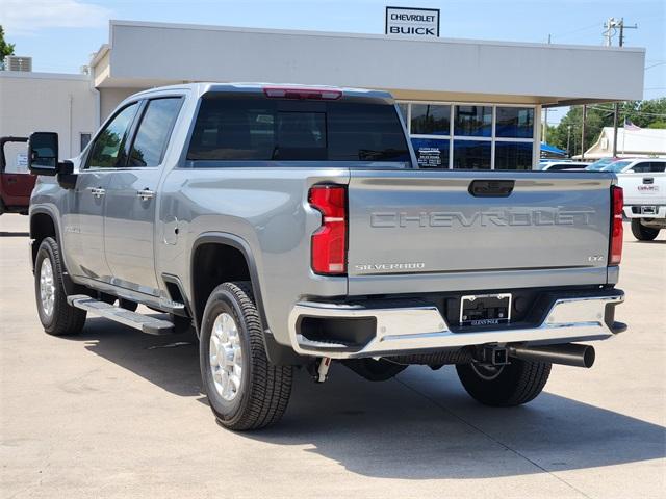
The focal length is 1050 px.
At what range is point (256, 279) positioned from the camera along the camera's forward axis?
18.9ft

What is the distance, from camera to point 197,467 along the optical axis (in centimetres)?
545

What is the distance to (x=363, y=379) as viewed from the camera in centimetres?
781

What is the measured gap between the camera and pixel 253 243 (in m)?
5.79

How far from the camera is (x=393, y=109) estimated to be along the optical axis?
7.96 metres

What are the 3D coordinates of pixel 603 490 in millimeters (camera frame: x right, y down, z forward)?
(1337, 1193, 5180)

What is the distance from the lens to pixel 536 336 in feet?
18.8

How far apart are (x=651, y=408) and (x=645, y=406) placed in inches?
1.6

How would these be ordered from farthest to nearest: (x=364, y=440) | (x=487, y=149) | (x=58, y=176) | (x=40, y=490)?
(x=487, y=149)
(x=58, y=176)
(x=364, y=440)
(x=40, y=490)

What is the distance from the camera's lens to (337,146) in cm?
769

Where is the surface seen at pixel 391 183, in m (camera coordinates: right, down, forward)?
(0.30, -0.34, 5.32)

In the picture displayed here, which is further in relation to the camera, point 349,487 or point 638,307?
point 638,307

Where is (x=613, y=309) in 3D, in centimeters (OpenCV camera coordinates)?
(163, 35, 609)

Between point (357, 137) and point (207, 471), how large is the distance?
325 centimetres

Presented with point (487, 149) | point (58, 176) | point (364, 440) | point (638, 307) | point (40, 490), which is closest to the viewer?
point (40, 490)

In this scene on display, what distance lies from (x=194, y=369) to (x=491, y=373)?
7.73 ft

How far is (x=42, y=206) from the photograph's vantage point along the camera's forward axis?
9.36 metres

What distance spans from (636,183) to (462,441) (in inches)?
718

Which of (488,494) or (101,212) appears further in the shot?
(101,212)

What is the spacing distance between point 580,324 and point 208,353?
2.22 metres

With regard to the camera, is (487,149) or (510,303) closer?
(510,303)

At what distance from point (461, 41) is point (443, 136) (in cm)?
359

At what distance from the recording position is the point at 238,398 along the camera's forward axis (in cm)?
598
